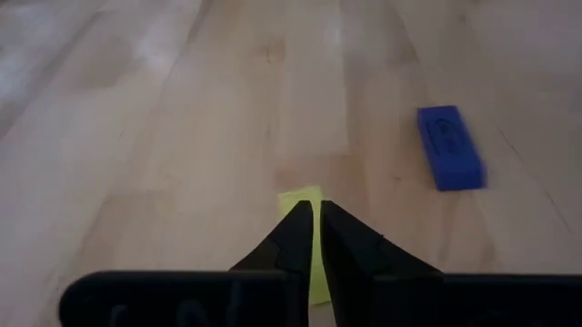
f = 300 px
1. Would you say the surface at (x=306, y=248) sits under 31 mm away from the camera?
no
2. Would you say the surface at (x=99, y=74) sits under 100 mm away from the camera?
no
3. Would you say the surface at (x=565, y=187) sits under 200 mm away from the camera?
yes
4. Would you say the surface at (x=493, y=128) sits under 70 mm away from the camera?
no
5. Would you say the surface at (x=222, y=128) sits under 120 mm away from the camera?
no
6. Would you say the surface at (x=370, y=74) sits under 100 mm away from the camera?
no
